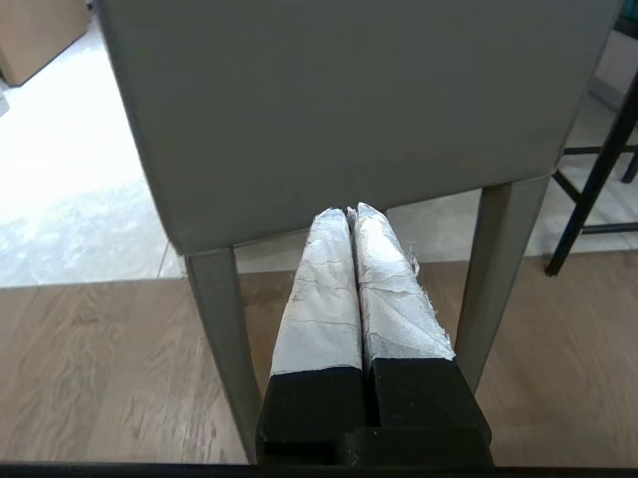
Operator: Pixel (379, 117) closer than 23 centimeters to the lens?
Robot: no
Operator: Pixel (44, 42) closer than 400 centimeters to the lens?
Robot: yes
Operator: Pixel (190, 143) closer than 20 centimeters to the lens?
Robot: no
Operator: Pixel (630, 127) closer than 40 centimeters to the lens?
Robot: no
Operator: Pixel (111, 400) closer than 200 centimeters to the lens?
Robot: yes
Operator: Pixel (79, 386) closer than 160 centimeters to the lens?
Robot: yes
